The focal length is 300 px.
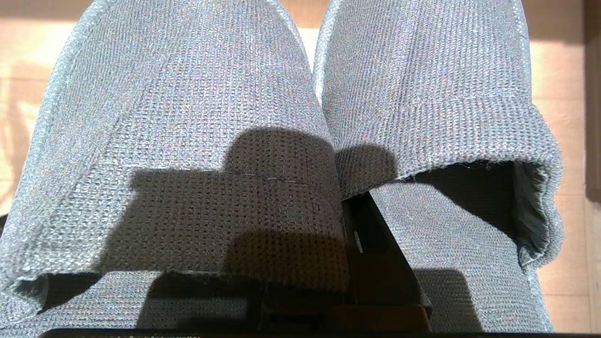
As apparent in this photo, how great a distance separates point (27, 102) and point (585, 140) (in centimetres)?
110.9

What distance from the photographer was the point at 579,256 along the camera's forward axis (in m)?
0.59

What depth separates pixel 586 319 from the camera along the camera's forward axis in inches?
22.88

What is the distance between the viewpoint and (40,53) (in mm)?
587

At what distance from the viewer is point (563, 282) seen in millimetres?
585

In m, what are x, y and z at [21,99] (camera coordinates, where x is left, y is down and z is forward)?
(0.542, -0.134, 0.580)

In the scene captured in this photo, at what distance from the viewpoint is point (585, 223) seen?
59.4 cm

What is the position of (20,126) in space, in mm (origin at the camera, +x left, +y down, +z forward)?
(542, -81, 577)

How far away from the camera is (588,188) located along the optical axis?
59.8 centimetres

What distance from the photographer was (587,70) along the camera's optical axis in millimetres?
612

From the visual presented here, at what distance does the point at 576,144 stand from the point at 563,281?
275 millimetres

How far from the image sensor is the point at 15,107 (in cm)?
57.9

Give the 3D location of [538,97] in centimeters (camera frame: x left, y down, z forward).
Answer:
(-48.3, -14.5, 60.9)

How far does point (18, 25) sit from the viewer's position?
589mm
